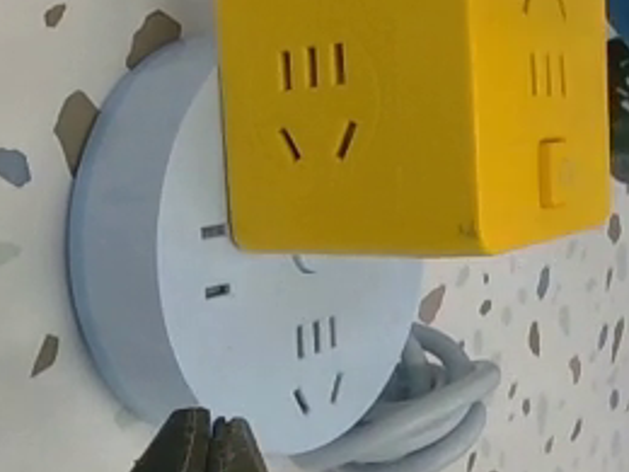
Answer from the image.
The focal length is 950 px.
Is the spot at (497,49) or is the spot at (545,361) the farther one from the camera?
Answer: the spot at (545,361)
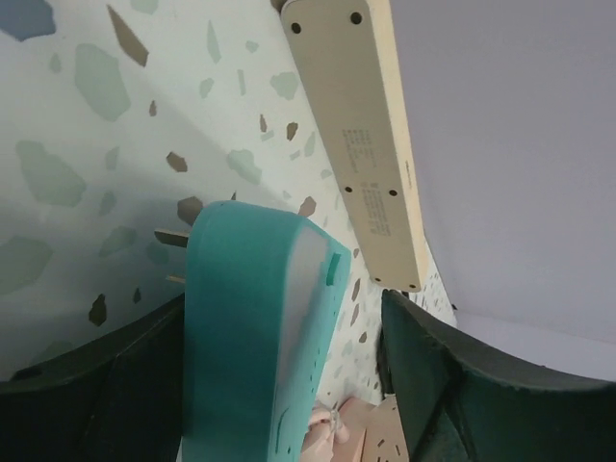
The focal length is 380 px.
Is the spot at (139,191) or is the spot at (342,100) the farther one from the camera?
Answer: the spot at (342,100)
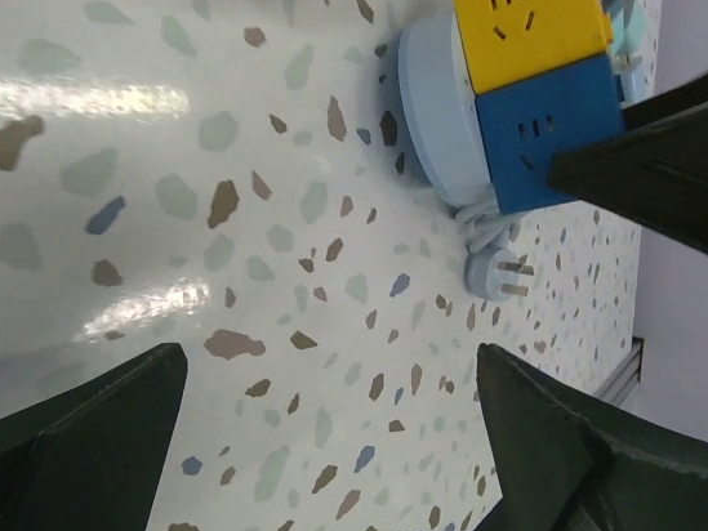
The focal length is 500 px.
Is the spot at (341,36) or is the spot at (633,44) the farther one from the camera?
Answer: the spot at (633,44)
